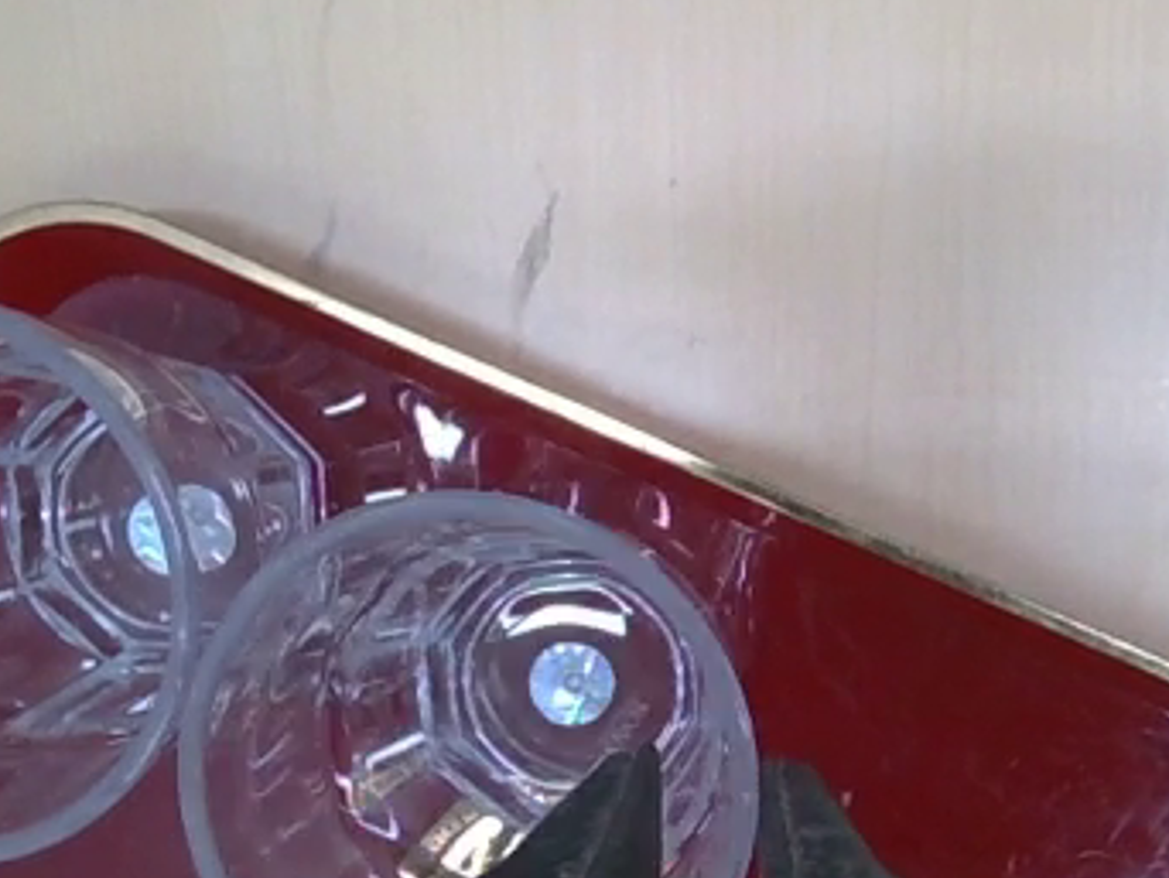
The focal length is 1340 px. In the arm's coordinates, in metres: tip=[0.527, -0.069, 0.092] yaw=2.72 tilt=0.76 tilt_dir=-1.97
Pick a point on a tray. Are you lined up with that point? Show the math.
Tray: pixel (1153, 838)
Where the gripper would land if it went straight down: (727, 694)
Gap right in the image ~ 0.068 m
Gap up in the image ~ -0.025 m
Image right, in the arm's axes = (cos(yaw), sin(yaw)) = (cos(2.72), sin(2.72)) = (-0.912, 0.409)
Image up, in the arm's axes = (-sin(yaw), cos(yaw)) = (-0.409, -0.912)
Move = gap right * image right + gap up * image up = 0.068 * (-0.912, 0.409) + (-0.025) * (-0.409, -0.912) = (-0.052, 0.051) m
New position = tip + move = (0.527, -0.069) + (-0.052, 0.051) = (0.475, -0.018) m
Length of the move = sqrt((-0.052)**2 + 0.051**2) = 0.073 m
Lined up (within 0.02 m)? 0.073 >= 0.02, so no
